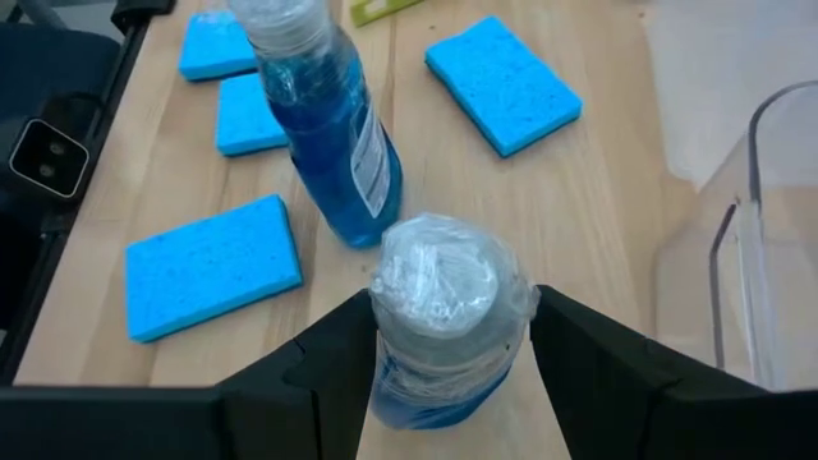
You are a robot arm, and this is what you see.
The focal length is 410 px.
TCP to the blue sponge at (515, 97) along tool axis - 20 cm
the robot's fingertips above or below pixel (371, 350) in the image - above
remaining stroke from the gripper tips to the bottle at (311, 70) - 6 cm
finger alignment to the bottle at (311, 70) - 5 cm to the left / 6 cm up
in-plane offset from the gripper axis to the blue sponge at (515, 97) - 6 cm to the right / 4 cm up
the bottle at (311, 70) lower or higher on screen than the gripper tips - higher
